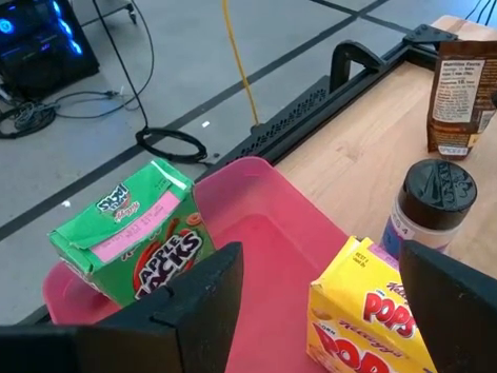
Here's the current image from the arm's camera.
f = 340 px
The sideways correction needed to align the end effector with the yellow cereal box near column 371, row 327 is 2.7 cm to the right.
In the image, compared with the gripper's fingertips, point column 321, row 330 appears lower.
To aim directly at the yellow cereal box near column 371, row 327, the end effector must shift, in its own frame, down.
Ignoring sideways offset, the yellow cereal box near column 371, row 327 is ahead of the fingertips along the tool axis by 2.6 cm.
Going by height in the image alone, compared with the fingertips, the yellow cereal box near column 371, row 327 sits lower.
